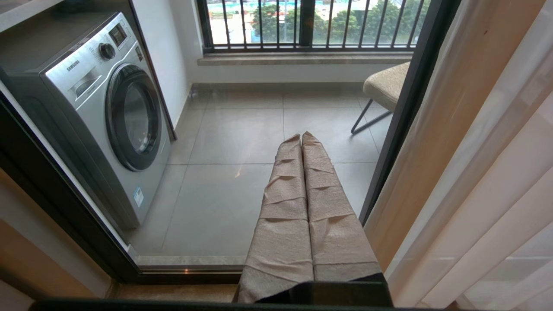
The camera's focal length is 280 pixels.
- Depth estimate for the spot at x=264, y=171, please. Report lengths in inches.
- 56.1 inches
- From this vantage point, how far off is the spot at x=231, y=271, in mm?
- 1107 millimeters
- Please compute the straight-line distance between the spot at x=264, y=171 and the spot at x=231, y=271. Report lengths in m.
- 0.513 meters
